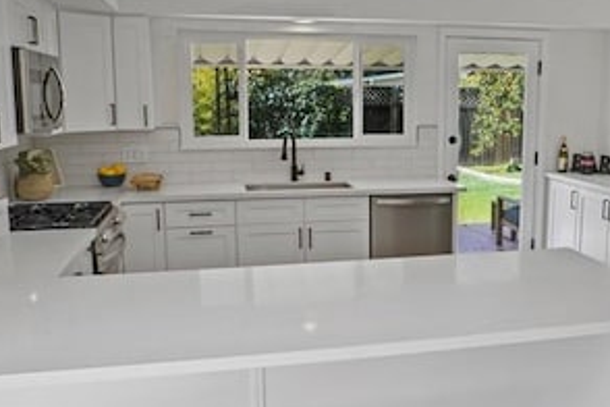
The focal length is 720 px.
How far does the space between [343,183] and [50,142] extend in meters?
2.04

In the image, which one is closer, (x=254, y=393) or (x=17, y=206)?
(x=254, y=393)

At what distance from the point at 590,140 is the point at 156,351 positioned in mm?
4803

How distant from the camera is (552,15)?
5121mm

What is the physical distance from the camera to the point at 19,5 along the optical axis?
11.7 ft

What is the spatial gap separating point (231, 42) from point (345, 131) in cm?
107

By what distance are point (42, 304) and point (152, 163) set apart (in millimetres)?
3165

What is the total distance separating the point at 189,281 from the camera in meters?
2.51

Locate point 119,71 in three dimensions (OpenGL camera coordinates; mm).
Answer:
(-1176, 849, -4873)

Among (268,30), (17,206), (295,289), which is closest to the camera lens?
(295,289)

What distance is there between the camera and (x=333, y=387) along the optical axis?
7.11 ft

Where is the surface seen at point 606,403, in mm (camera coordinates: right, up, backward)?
(1013, -674, -2302)

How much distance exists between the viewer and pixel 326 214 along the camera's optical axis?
5015 millimetres

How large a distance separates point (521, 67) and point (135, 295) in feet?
13.9

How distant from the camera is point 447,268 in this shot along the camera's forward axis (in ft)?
8.43

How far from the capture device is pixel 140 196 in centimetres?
488

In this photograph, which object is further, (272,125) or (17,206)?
(272,125)

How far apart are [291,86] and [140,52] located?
1.15 m

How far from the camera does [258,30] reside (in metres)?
5.36

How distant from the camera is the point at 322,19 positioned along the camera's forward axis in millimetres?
5060

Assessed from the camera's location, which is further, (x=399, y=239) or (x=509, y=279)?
(x=399, y=239)

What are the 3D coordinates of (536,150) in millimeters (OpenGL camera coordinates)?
(1897, 434, -5714)

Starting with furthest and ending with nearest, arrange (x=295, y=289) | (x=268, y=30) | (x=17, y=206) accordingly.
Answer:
(x=268, y=30), (x=17, y=206), (x=295, y=289)
